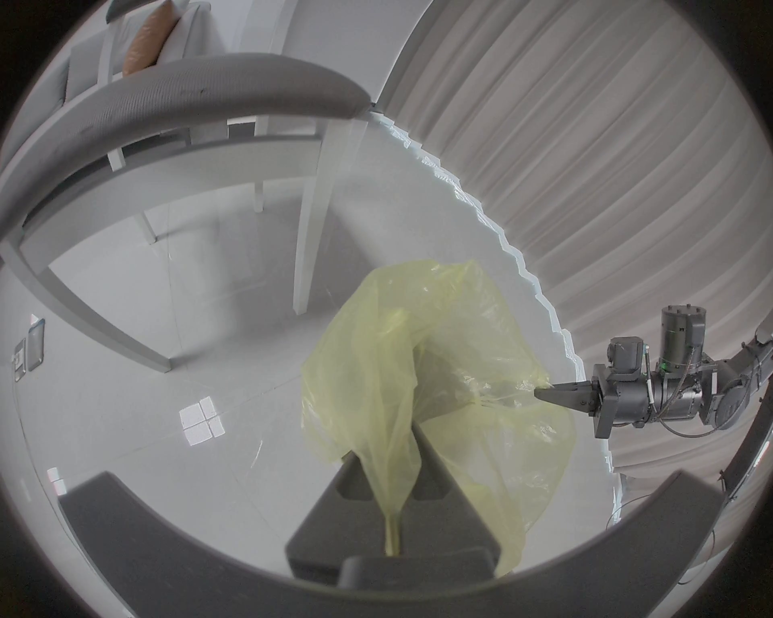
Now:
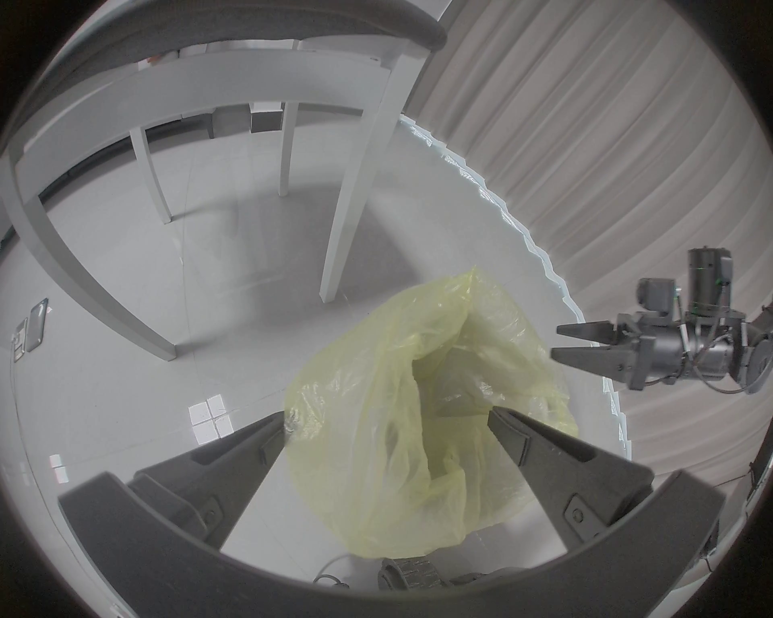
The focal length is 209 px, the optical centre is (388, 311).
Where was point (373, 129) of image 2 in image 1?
[314, 183]
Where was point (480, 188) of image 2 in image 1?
[456, 190]
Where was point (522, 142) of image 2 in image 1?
[497, 143]
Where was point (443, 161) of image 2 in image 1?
[418, 163]
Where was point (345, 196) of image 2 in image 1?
[302, 233]
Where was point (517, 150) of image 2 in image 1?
[492, 151]
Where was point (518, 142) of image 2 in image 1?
[493, 143]
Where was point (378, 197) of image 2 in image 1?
[350, 207]
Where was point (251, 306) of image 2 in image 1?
[234, 320]
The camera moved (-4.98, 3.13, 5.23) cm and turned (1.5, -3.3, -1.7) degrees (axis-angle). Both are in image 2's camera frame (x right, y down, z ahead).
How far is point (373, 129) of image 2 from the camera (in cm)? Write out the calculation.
Same point in image 1: (314, 183)
Lens distortion: too large to triangulate
Depth: about 15.1 cm
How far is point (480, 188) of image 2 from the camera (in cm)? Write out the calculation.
Same point in image 1: (456, 190)
Lens distortion: too large to triangulate
Depth: about 115.1 cm
